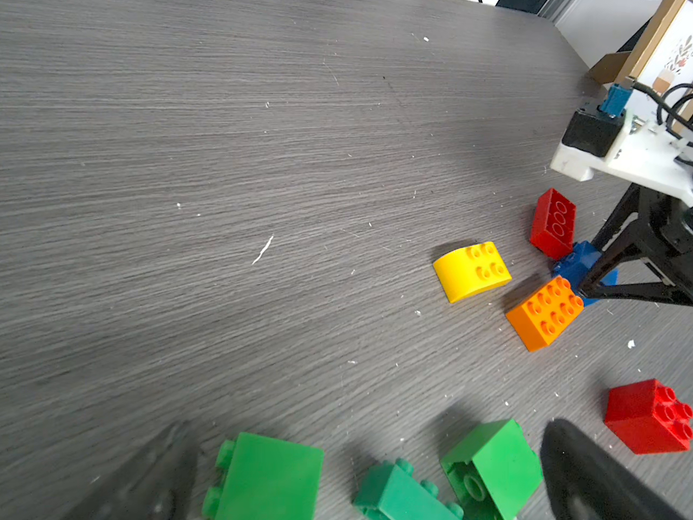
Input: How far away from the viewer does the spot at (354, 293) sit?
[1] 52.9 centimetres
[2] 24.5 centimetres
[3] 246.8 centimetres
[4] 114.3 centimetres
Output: 2
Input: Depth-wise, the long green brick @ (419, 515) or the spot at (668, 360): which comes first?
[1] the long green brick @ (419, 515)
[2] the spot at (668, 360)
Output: 1
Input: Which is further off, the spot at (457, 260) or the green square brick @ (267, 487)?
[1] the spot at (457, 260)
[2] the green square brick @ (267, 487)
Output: 1
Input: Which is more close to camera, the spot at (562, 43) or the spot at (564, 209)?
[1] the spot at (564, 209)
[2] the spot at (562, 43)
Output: 1
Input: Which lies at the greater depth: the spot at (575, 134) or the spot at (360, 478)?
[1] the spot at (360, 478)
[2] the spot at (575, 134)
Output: 2
